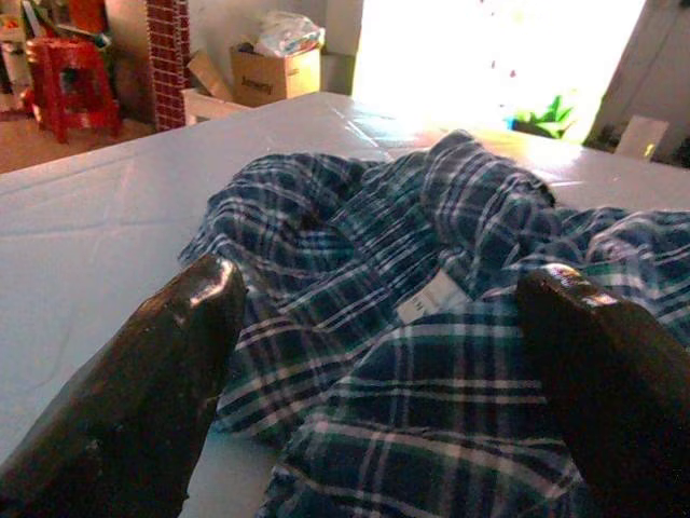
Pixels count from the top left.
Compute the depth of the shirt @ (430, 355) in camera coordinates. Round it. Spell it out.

Eleven centimetres

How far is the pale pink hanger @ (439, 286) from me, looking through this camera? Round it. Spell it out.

No pale pink hanger visible

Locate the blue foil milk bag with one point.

No blue foil milk bag visible

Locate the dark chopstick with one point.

Not in view

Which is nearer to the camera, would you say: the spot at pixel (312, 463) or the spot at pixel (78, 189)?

The spot at pixel (312, 463)

